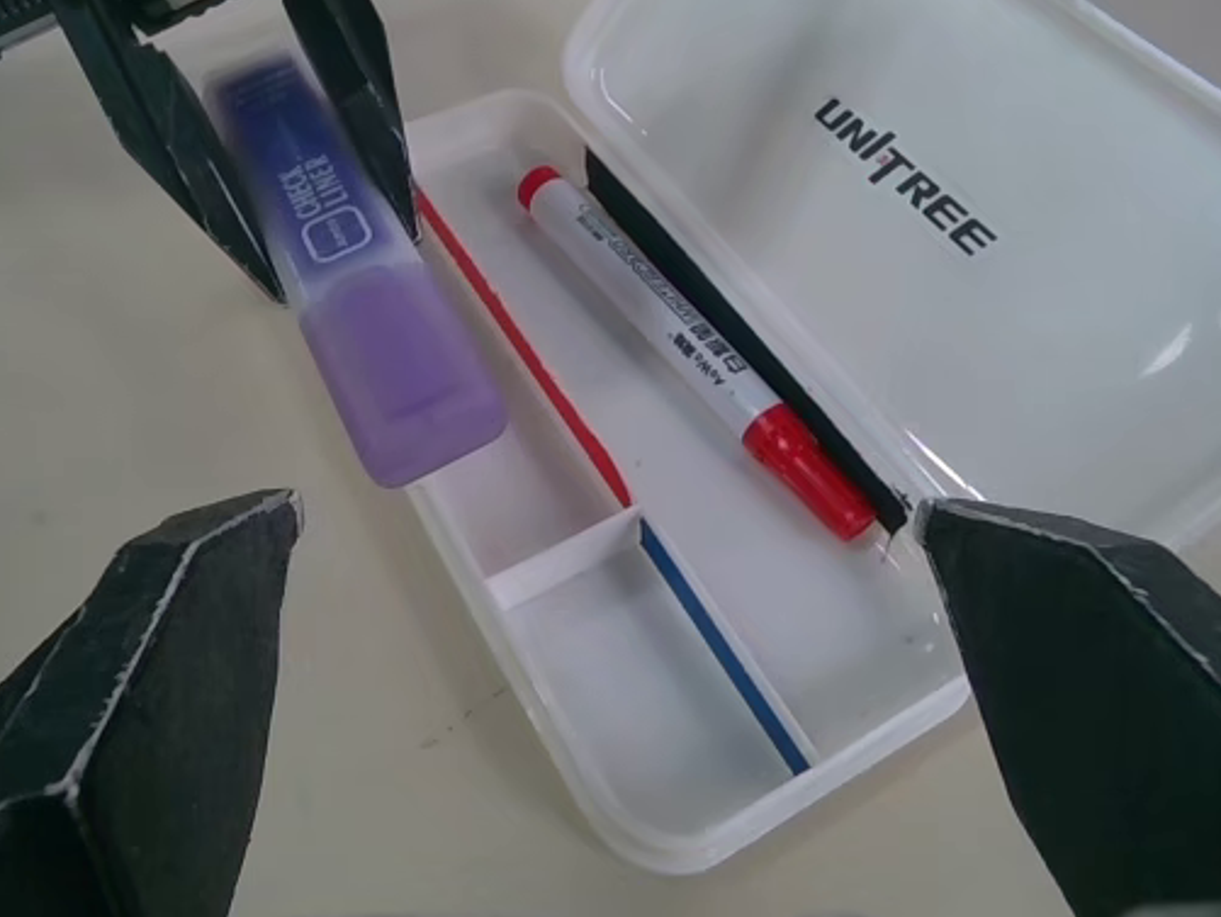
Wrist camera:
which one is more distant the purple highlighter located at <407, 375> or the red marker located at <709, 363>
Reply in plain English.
Measured from the camera, the farther of the purple highlighter located at <407, 375> and the red marker located at <709, 363> is the red marker.
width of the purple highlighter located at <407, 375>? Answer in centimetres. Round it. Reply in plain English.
The real-world width of the purple highlighter located at <407, 375> is close to 2 centimetres.
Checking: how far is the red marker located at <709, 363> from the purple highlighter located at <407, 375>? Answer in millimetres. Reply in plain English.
The actual distance between the red marker located at <709, 363> and the purple highlighter located at <407, 375> is close to 88 millimetres.
